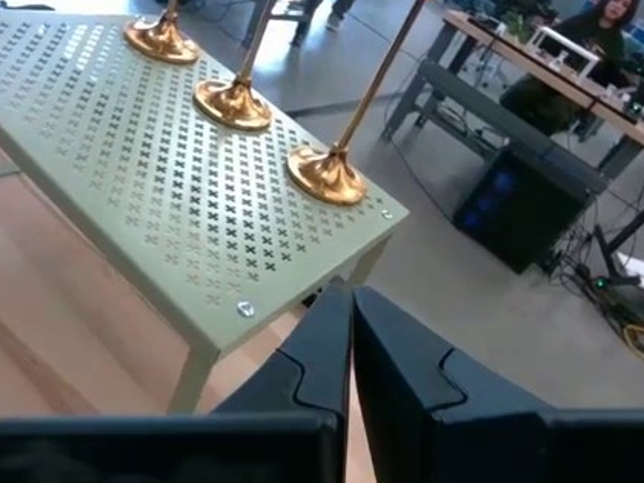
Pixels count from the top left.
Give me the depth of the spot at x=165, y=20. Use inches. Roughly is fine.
17 in

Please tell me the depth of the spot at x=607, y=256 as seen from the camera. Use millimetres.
2940 mm

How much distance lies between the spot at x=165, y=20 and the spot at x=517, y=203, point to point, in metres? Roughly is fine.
2.33 m

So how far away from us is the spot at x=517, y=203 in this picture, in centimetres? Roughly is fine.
248 cm

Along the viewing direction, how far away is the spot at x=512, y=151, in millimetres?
2425 mm

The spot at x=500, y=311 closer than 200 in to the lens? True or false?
true

